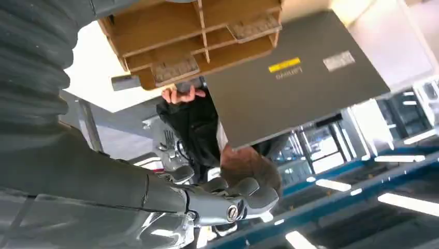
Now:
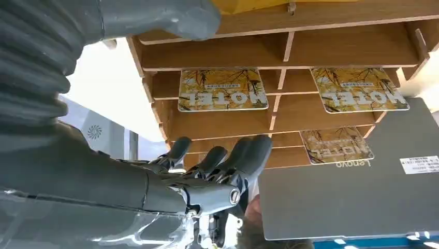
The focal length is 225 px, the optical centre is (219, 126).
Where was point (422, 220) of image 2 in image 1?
[344, 100]
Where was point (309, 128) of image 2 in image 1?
[233, 20]
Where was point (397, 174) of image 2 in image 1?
[324, 73]
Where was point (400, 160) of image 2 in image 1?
[323, 61]
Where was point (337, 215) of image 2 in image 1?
[284, 114]
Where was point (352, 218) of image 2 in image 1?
[296, 113]
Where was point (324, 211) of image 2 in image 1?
[274, 114]
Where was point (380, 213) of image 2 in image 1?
[315, 104]
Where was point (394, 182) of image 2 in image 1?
[321, 79]
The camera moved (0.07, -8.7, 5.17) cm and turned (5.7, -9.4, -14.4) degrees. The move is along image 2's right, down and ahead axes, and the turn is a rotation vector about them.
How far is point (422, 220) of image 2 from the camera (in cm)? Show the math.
In image 1: (344, 100)
Lens distortion: small
With the camera's turn undone = (344, 100) rotated by (-5.7, 9.4, 14.4) degrees = (397, 161)
Parallax in y = 161 - 220 = -59 px
Pixels from centre = 161 - 126 = 35 px
Depth = (focal length · move down - pixels from centre · move ahead) / parallax = (225 · (-8.7) - 35 · 5.17) / (-59) = (-1957.5 - 180.95) / (-59) = -2138.45 / (-59) = 36.2 cm
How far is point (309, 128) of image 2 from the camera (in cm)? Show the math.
In image 1: (233, 20)
Lens distortion: small
With the camera's turn undone = (233, 20) rotated by (-5.7, 9.4, 14.4) degrees = (292, 54)
Parallax in y = 54 - 128 = -74 px
Pixels from centre = 54 - 126 = -72 px
Depth = (focal length · move down - pixels from centre · move ahead) / parallax = (225 · (-8.7) - (-72) · 5.17) / (-74) = (-1957.5 - (-372.24)) / (-74) = -1585.26 / (-74) = 21.4 cm
